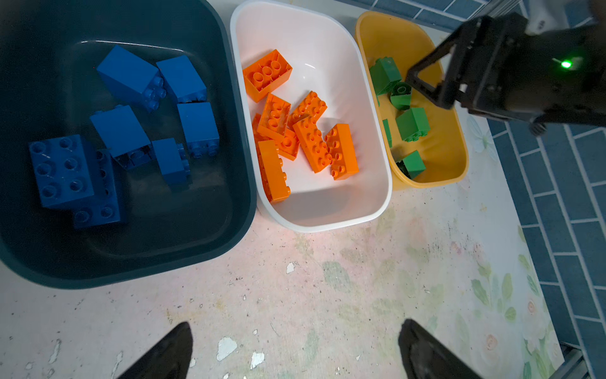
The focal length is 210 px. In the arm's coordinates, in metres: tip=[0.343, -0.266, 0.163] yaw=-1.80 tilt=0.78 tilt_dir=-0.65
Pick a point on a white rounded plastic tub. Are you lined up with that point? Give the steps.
White rounded plastic tub: pixel (327, 204)
Spot straight below the gripper: (239, 289)
Offset right in the picture ≈ 0.109 m
Offset up in the picture ≈ 0.095 m
Picture right, in the arm's axes = (cos(yaw), sin(yaw)) = (cos(-1.80), sin(-1.80)) = (-0.227, -0.974)
Picture up, in the arm's axes = (-sin(yaw), cos(yaw)) = (0.974, -0.227)
Move = offset right · picture right + offset up · picture up = 0.109 · (-0.227, -0.974) + 0.095 · (0.974, -0.227) = (0.068, -0.128) m
Goal = tip + move = (0.343, -0.266) + (0.068, -0.128) = (0.411, -0.394) m
Length of the move = √(0.068² + (-0.128)²) = 0.145 m
Lined up (within 0.02 m)? 0.145 ≥ 0.02, so no
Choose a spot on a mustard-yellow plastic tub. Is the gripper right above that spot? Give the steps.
Mustard-yellow plastic tub: pixel (388, 36)
Spot straight below the gripper: (239, 289)
Offset right in the picture ≈ 0.201 m
Offset up in the picture ≈ 0.346 m
Picture right, in the arm's axes = (cos(yaw), sin(yaw)) = (cos(-1.80), sin(-1.80)) = (-0.227, -0.974)
Picture up, in the arm's axes = (-sin(yaw), cos(yaw)) = (0.974, -0.227)
Move = offset right · picture right + offset up · picture up = 0.201 · (-0.227, -0.974) + 0.346 · (0.974, -0.227) = (0.291, -0.274) m
Goal = tip + move = (0.343, -0.266) + (0.291, -0.274) = (0.634, -0.540) m
Length of the move = √(0.291² + (-0.274)²) = 0.400 m
Lined up (within 0.02 m)? 0.400 ≥ 0.02, so no
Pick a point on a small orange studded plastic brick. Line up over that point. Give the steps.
Small orange studded plastic brick: pixel (339, 141)
Spot straight below the gripper: (239, 289)
Offset right in the picture ≈ 0.114 m
Offset up in the picture ≈ 0.168 m
Picture right, in the arm's axes = (cos(yaw), sin(yaw)) = (cos(-1.80), sin(-1.80)) = (-0.227, -0.974)
Picture up, in the arm's axes = (-sin(yaw), cos(yaw)) = (0.974, -0.227)
Move = offset right · picture right + offset up · picture up = 0.114 · (-0.227, -0.974) + 0.168 · (0.974, -0.227) = (0.138, -0.149) m
Goal = tip + move = (0.343, -0.266) + (0.138, -0.149) = (0.481, -0.415) m
Length of the move = √(0.138² + (-0.149)²) = 0.203 m
Lined up before moving (within 0.02 m)? 0.203 ≥ 0.02, so no
